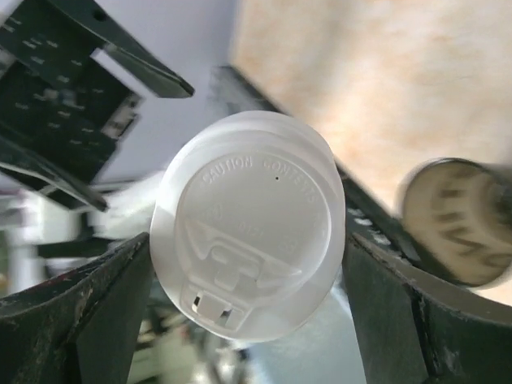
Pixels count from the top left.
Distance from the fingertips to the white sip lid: 1.7 cm.
